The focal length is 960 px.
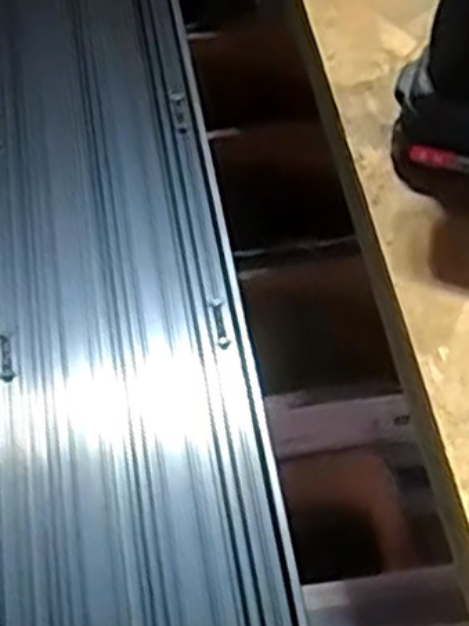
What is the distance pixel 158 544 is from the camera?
19.19 inches

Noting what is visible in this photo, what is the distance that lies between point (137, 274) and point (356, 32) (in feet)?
0.919

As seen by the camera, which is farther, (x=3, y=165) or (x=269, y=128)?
(x=269, y=128)

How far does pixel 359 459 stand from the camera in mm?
1137

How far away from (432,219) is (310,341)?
0.507m

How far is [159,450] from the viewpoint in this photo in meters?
0.521

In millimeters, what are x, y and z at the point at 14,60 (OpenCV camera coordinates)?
(-155, -177, 719)

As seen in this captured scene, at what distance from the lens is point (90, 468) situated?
0.513 m

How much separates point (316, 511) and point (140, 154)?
0.613 meters

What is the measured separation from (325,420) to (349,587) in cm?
21.2

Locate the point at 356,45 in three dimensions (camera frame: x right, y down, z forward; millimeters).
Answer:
(92, -199, 744)

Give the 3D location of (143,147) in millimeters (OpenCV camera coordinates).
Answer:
(-61, -110, 674)

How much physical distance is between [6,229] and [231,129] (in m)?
0.668

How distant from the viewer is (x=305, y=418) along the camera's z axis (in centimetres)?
104.6

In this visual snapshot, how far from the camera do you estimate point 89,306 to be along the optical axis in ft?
1.938

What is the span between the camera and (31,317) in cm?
57.8

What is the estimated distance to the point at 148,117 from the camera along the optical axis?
68.4 cm

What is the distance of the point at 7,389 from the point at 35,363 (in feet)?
0.080

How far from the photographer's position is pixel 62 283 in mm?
600
